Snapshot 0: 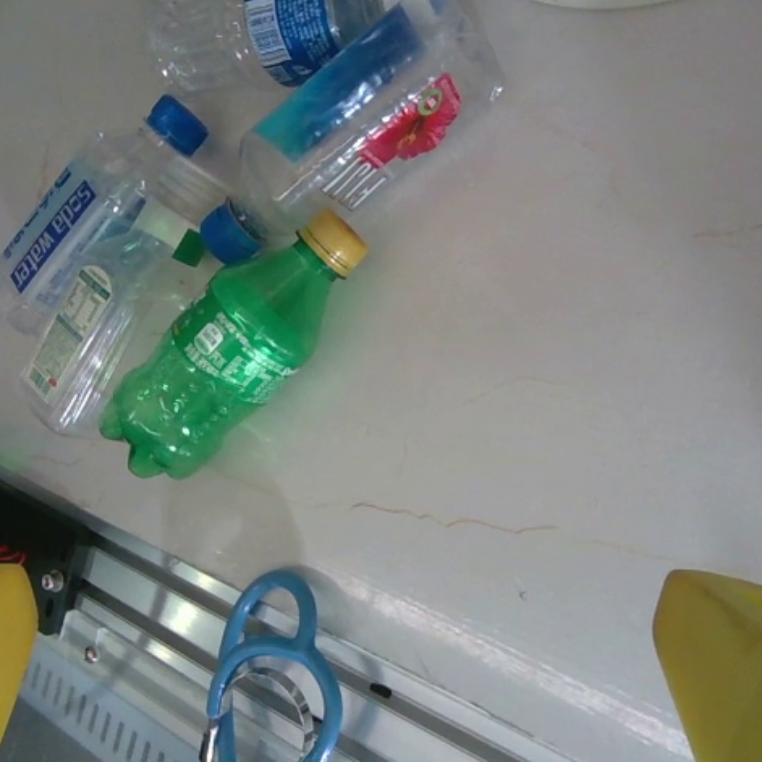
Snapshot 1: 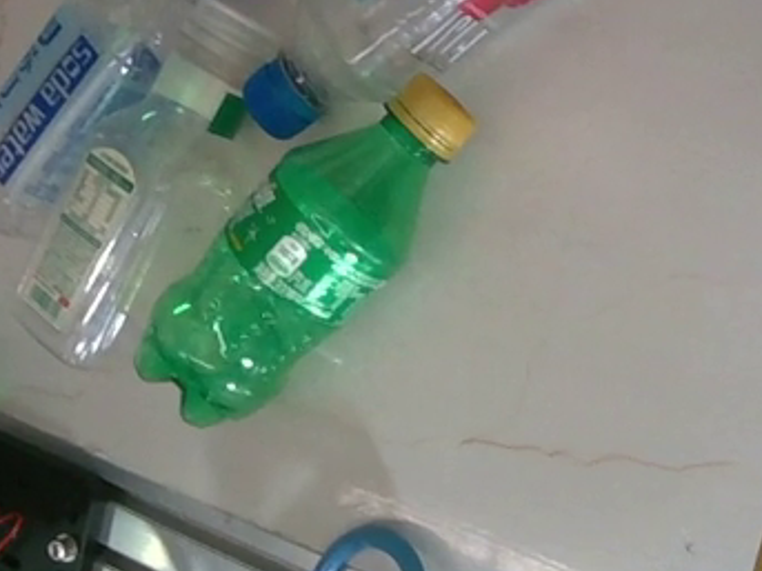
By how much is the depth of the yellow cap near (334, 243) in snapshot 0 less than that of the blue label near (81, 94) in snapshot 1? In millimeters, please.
83 millimeters
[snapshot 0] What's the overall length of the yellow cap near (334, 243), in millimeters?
27 millimeters
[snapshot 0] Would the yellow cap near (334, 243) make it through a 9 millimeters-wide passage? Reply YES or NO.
NO
